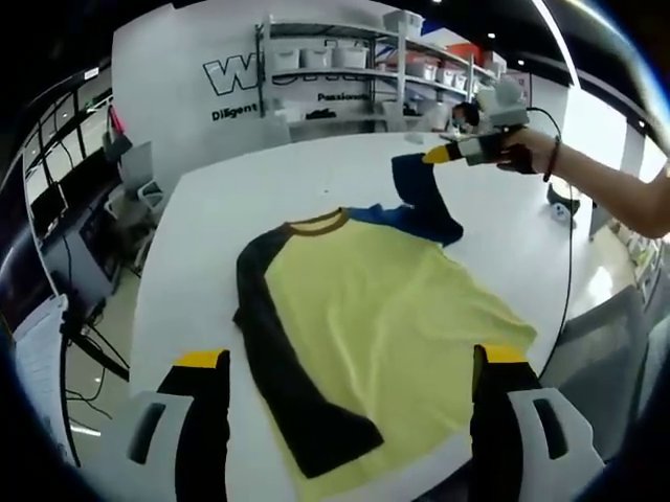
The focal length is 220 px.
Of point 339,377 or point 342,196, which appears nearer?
point 339,377

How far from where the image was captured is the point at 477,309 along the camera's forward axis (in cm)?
29.1

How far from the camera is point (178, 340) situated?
25.4 cm

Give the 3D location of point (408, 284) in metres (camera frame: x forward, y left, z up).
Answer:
(0.336, -0.108, -0.053)

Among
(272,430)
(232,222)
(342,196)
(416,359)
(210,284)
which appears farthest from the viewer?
(342,196)

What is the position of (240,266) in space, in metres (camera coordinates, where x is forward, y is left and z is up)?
(0.360, 0.175, -0.026)

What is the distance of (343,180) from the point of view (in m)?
0.686

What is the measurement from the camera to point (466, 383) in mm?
206

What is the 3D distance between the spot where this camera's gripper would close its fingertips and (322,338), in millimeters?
163

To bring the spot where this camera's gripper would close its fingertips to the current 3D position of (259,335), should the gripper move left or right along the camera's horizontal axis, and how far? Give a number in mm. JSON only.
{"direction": "left", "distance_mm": 104}

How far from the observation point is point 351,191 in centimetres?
61.5

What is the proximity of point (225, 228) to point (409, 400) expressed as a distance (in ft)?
1.666

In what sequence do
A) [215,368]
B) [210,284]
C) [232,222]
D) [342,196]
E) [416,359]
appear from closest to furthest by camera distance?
1. [215,368]
2. [416,359]
3. [210,284]
4. [232,222]
5. [342,196]

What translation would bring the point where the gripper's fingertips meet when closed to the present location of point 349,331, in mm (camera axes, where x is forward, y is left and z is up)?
(155, -14, -55)

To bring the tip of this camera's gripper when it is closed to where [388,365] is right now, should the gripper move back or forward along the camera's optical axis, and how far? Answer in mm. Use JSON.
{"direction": "forward", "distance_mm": 115}

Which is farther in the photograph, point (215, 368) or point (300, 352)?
point (300, 352)

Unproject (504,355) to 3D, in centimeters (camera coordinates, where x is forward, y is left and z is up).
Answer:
(7.4, -7.6, -4.8)

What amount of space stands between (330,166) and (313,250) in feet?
1.664

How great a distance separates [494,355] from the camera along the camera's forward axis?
76 mm

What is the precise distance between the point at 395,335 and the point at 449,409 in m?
0.125

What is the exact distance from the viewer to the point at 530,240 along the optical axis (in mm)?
436

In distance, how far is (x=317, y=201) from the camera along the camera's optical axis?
570 mm

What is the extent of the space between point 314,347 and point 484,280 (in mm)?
309

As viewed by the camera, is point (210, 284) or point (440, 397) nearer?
point (440, 397)

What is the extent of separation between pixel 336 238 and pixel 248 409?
0.330 metres

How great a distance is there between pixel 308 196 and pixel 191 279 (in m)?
0.375

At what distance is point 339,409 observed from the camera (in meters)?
0.196
